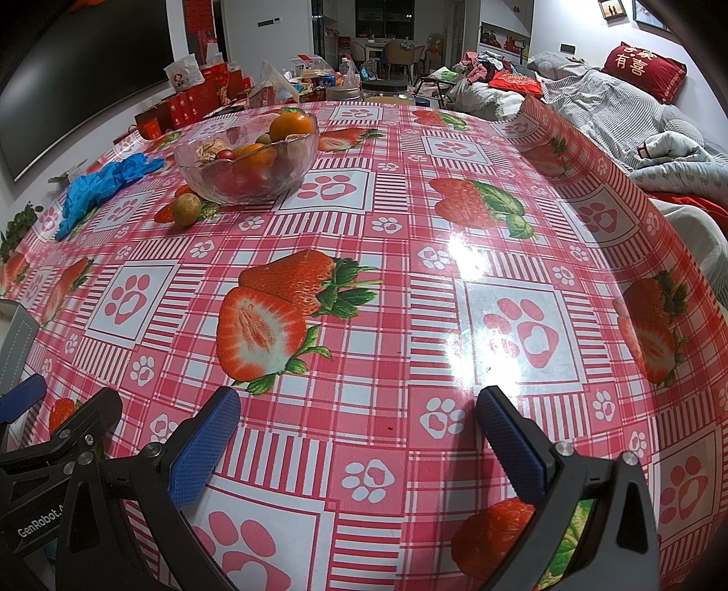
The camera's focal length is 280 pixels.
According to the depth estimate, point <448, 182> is 9 in from the camera.
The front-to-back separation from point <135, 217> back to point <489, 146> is 3 in.
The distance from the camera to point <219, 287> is 6 in.
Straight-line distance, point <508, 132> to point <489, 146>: 4 in.
